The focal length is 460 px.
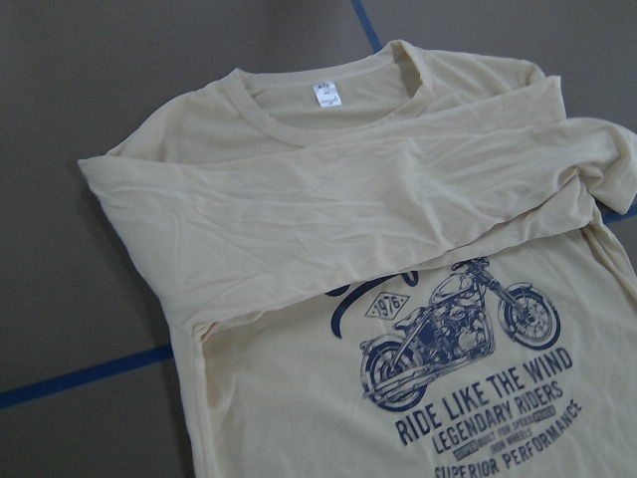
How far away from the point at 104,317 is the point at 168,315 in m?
0.046

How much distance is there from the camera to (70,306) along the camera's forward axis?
31.9cm

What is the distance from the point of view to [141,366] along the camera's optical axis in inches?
12.33

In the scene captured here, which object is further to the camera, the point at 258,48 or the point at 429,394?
the point at 258,48

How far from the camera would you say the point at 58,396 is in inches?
11.76

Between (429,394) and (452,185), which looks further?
(452,185)

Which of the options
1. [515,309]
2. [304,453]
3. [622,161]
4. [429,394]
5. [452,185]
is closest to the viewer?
[304,453]

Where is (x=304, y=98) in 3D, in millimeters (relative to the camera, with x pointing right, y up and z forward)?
(-13, 127, 409)

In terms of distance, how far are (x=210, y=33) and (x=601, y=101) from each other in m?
0.390

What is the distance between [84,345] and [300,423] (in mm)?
155

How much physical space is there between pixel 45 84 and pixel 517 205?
405 mm

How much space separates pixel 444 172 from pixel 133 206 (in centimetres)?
25.6

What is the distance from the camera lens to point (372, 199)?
385mm

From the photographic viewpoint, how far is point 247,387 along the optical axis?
0.318 m

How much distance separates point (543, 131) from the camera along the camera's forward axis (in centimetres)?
43.1

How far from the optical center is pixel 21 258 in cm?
32.4

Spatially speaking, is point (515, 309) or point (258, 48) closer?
point (515, 309)

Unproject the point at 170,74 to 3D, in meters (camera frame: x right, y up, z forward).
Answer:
(-0.127, 0.143, 0.396)

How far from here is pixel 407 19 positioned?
461mm

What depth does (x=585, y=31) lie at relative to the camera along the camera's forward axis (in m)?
0.498

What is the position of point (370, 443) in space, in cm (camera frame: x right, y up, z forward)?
(3.5, -13.8, 31.5)

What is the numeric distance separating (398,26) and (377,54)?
45mm

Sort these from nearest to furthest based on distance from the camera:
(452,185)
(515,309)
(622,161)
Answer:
(515,309)
(452,185)
(622,161)
